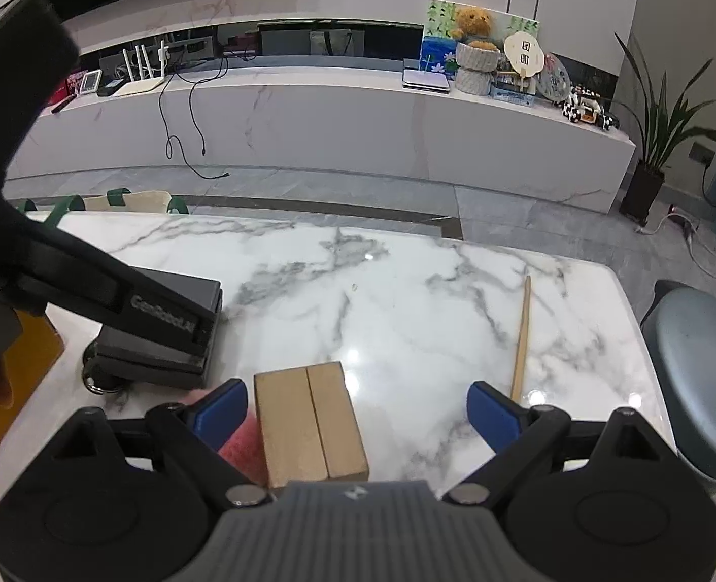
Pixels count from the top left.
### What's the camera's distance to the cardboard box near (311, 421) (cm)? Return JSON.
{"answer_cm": 15.9}

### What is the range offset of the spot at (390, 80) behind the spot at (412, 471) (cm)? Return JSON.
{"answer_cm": 88.6}

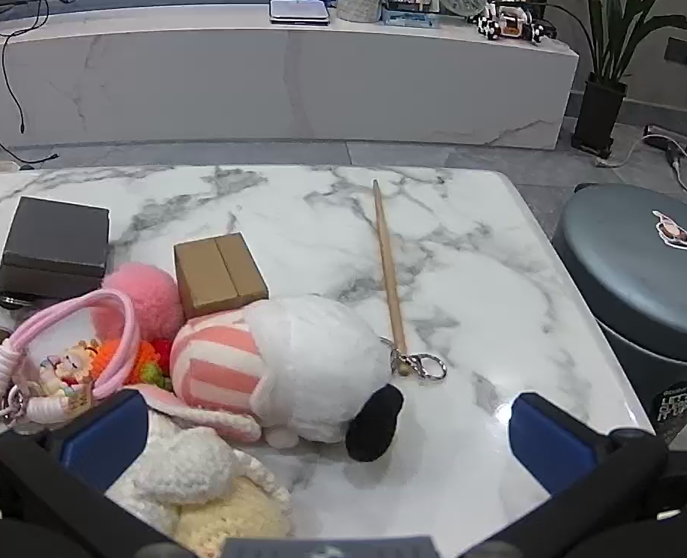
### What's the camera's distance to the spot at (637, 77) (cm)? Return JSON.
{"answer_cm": 169.9}

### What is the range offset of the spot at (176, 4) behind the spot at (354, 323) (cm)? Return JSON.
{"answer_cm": 111.5}

